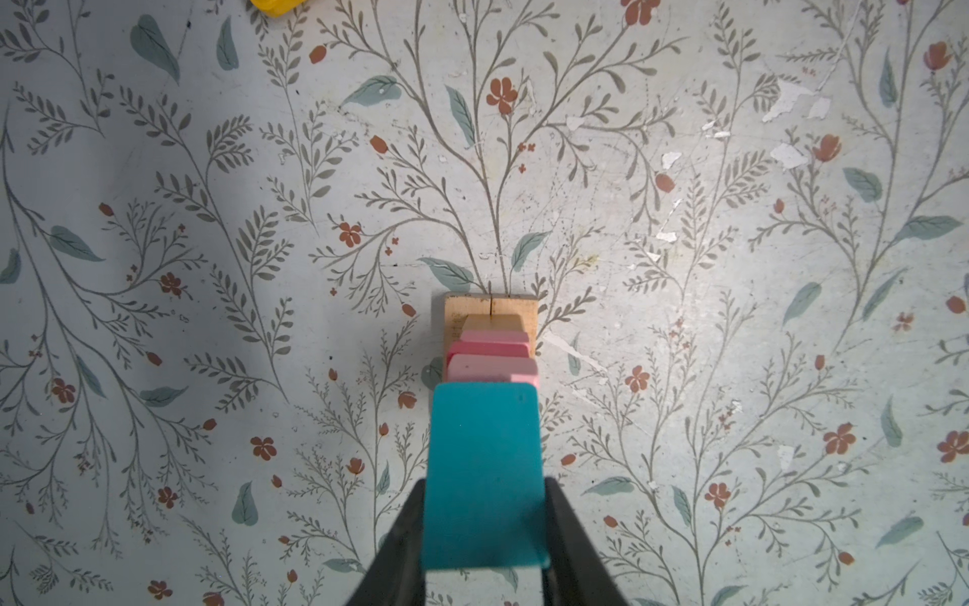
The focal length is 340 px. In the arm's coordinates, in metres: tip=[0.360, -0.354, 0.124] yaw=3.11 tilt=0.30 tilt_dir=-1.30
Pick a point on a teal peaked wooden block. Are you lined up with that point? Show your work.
Teal peaked wooden block: at (485, 472)
Going straight down, the gripper lands at: (482, 500)
Gap right in the image ≈ 0.002 m
Gap up in the image ≈ 0.013 m
Image right, in the arm's axes = (cos(yaw), sin(yaw)) = (cos(3.11), sin(3.11)) = (-1.000, 0.032)
Image up, in the arm's axes = (-sin(yaw), cos(yaw)) = (-0.032, -1.000)
Move = gap right * image right + gap up * image up = 0.002 * (-1.000, 0.032) + 0.013 * (-0.032, -1.000) = (-0.002, -0.013) m
New position = tip + move = (0.360, -0.354) + (-0.002, -0.013) = (0.358, -0.367) m
Distance to move = sqrt((-0.002)^2 + (-0.013)^2) = 0.013 m
Lined up (within 0.02 m)? 0.013 < 0.02, so yes
